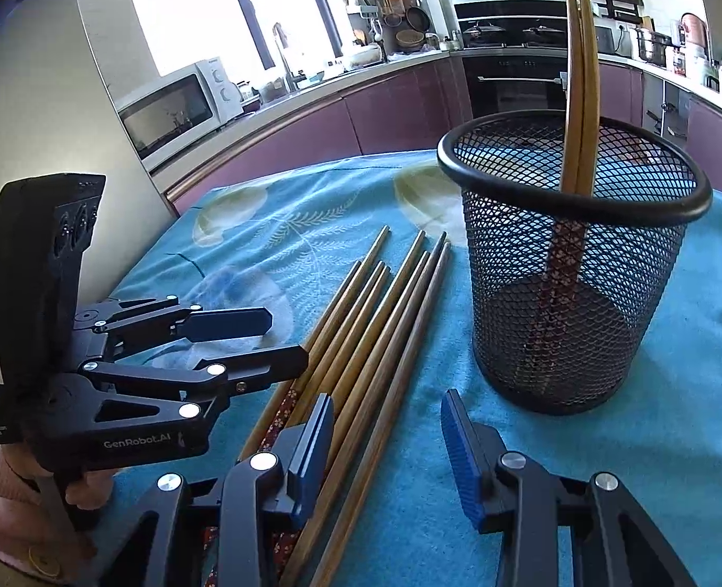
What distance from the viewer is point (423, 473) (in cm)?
11.0

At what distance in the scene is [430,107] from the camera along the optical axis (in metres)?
1.648

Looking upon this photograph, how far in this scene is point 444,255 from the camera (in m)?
0.196

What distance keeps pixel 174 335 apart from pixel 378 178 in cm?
22.2

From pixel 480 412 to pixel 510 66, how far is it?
2337 millimetres

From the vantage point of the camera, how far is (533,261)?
0.259 ft

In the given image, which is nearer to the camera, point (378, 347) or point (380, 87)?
point (378, 347)

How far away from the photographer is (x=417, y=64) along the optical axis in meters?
1.440

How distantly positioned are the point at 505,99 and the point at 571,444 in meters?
2.379

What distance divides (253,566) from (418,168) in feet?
0.988

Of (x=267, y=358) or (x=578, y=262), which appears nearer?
(x=578, y=262)

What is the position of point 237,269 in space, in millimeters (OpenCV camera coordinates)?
(-111, -22, 273)

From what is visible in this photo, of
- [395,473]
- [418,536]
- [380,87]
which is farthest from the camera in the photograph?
[380,87]

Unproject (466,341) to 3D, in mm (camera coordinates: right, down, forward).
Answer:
(51, 23, 150)

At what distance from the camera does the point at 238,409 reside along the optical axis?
0.162 meters

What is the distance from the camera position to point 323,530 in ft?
0.336

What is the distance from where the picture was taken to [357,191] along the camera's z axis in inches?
11.39
